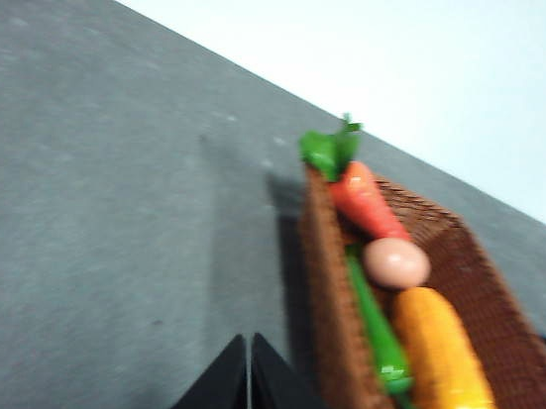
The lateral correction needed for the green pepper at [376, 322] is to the right.
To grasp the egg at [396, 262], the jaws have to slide right.
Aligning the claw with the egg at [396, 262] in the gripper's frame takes 0.121 m to the right and 0.079 m down.
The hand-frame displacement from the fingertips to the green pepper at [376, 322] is 0.084 m to the right, 0.087 m down and 0.158 m forward.
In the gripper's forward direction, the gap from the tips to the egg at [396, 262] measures 0.237 m.
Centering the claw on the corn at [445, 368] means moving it 0.121 m to the right and 0.104 m down.
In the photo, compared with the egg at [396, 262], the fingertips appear lower.
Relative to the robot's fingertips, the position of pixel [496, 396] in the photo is lower.
